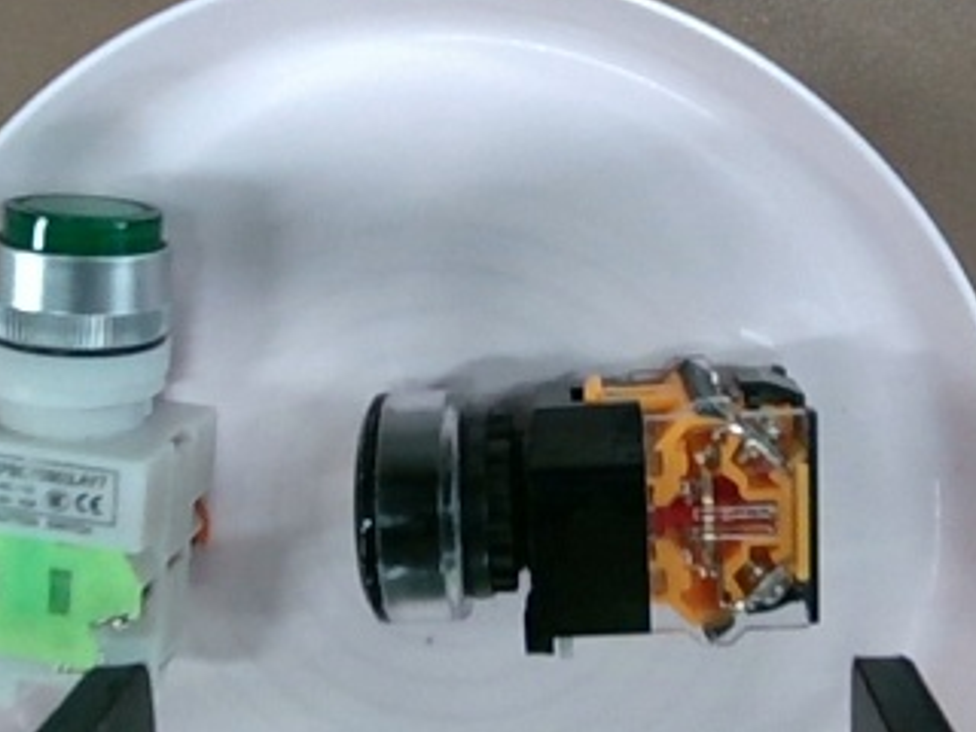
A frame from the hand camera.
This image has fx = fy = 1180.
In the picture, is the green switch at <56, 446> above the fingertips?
Yes.
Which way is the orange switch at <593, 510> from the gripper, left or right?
Right.
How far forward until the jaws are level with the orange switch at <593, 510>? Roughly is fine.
Approx. 1 cm.
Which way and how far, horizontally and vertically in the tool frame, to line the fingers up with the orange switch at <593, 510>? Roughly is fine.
Right: 1 cm / up: 2 cm.
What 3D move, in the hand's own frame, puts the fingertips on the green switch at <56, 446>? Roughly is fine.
Left: 7 cm / up: 3 cm / forward: 1 cm.
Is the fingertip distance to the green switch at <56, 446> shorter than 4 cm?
No.
